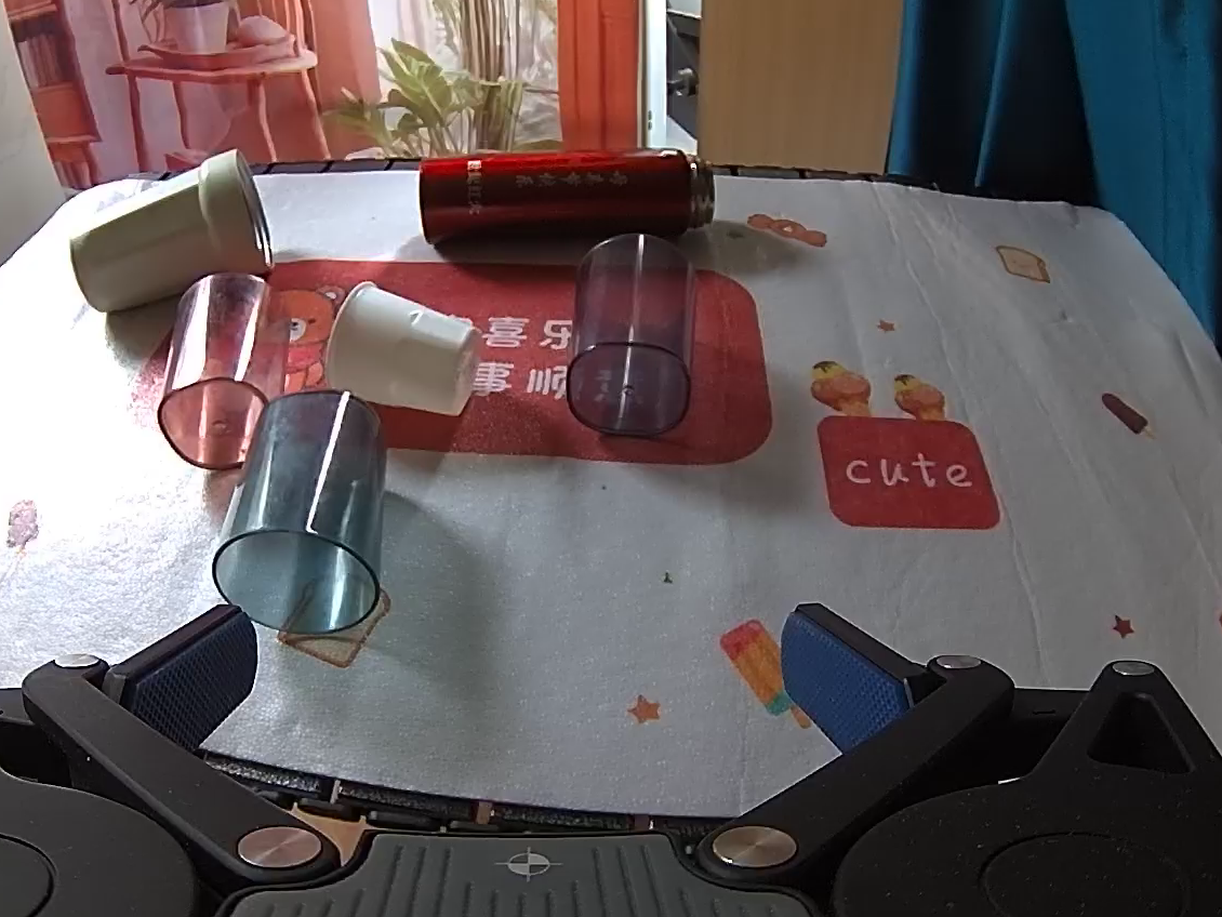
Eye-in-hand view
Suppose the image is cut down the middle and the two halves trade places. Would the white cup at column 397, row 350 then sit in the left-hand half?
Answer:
no
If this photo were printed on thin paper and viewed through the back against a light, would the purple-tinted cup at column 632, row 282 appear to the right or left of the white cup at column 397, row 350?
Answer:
left
